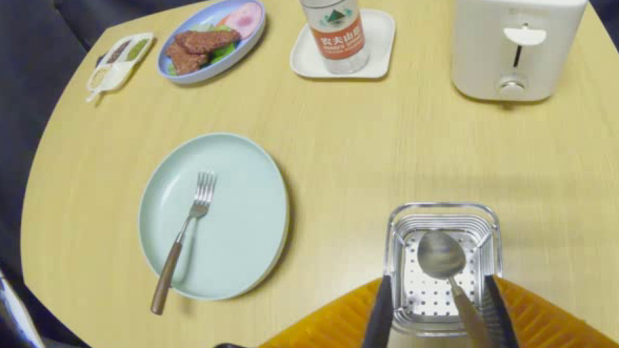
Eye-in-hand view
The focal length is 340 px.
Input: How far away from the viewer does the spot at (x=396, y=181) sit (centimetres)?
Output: 34.2
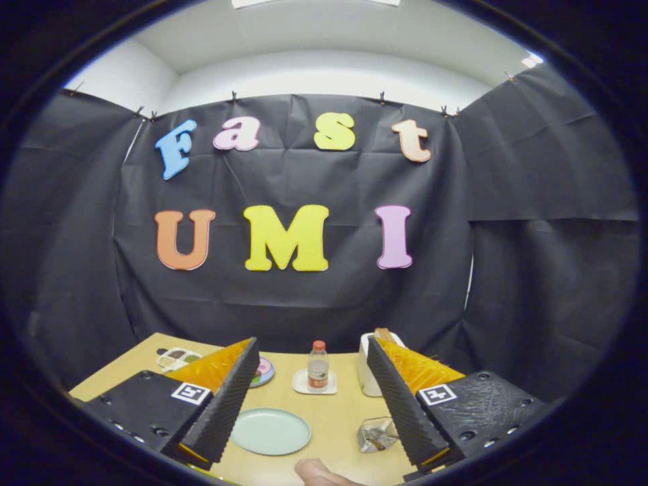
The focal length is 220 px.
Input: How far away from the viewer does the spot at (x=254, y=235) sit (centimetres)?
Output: 87.9
